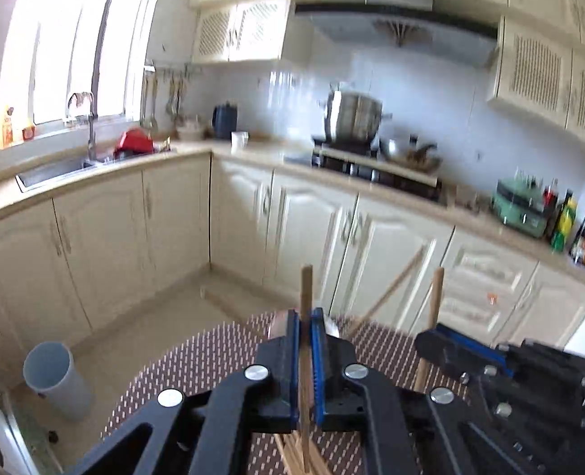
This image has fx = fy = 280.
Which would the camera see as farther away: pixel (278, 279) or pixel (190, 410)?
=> pixel (278, 279)
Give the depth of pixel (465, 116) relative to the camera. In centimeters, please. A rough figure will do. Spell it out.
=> one hundred twenty-two centimetres
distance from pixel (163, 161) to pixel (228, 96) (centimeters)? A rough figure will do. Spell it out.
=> one hundred six centimetres
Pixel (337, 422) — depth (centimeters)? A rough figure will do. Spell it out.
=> seven centimetres
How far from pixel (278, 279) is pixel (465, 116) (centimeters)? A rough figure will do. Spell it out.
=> one hundred forty centimetres
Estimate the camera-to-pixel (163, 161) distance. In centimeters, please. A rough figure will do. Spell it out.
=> one hundred seventeen centimetres
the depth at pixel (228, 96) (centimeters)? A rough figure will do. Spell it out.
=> one hundred ninety-two centimetres
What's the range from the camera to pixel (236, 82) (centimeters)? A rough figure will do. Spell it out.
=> one hundred eighty-five centimetres
